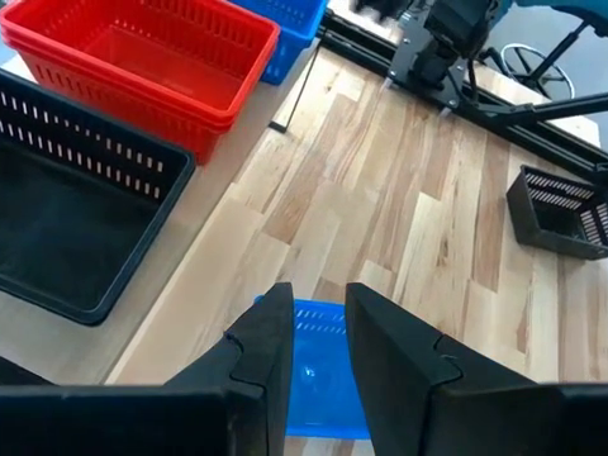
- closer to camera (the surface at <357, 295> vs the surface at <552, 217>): The surface at <357, 295>
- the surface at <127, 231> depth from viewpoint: 26.4 cm
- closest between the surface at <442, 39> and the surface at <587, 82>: The surface at <442, 39>
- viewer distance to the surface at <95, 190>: 27.1 cm
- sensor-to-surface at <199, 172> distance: 31.4 cm
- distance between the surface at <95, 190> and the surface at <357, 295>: 23.6 cm
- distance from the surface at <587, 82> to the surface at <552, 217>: 253.1 cm
